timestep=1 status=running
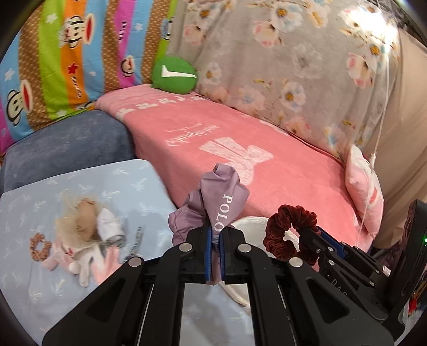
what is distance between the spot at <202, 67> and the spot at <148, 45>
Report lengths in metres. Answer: 0.439
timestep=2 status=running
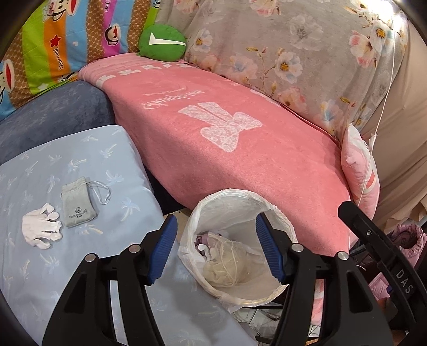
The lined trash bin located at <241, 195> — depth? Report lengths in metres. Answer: 0.370
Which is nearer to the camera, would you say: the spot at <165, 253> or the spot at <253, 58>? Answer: spot at <165, 253>
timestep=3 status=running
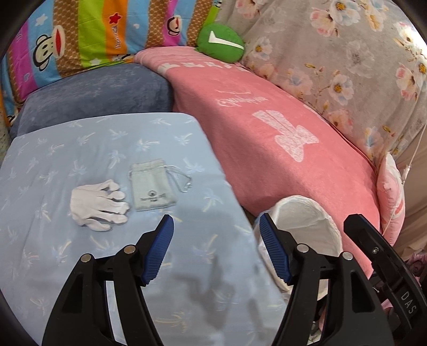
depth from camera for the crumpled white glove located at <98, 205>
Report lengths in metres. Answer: 0.207
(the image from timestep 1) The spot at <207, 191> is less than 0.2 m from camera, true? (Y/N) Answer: Y
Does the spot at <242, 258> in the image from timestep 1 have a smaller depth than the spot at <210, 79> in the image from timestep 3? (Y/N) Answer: Y
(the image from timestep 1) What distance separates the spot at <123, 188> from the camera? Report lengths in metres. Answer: 0.398
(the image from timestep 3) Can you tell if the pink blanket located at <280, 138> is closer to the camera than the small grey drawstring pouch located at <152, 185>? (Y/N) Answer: N
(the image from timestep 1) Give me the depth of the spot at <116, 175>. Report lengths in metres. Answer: 0.422
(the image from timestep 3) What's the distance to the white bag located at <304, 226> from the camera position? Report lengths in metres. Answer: 0.403
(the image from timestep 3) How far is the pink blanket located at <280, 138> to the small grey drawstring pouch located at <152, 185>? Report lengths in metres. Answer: 0.365
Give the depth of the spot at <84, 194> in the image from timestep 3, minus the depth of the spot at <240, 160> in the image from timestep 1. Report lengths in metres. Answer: -0.363
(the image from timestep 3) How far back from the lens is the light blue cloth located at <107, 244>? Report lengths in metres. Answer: 0.193
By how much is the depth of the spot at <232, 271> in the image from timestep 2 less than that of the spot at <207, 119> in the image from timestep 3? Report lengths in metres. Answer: 0.147
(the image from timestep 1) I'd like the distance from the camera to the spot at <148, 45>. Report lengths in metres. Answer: 0.779
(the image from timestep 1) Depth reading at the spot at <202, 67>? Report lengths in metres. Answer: 1.019
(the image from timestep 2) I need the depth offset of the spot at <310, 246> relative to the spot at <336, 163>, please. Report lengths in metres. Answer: -0.234
